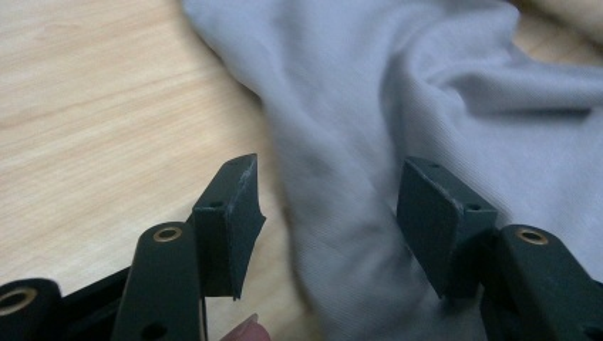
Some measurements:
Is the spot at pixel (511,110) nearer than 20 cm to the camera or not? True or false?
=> true
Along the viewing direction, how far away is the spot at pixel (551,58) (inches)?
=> 7.4 in
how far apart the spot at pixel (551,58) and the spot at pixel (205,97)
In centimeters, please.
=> 20.6 cm
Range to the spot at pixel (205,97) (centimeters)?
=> 14.9 cm
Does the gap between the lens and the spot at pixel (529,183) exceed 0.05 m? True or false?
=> true
